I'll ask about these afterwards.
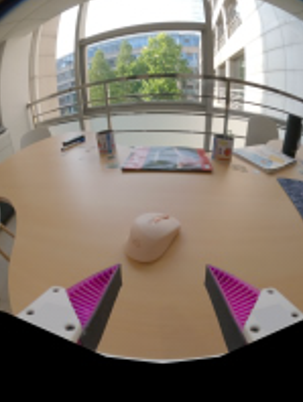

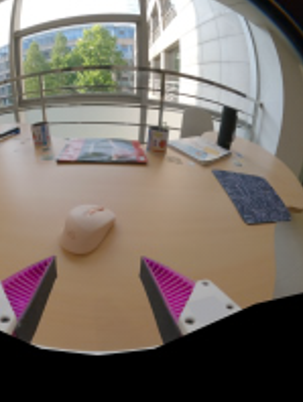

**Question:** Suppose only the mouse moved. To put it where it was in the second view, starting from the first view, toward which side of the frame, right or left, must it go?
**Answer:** left

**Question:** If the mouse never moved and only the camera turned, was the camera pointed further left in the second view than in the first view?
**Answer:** no

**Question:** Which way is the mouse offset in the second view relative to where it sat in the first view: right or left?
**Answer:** left

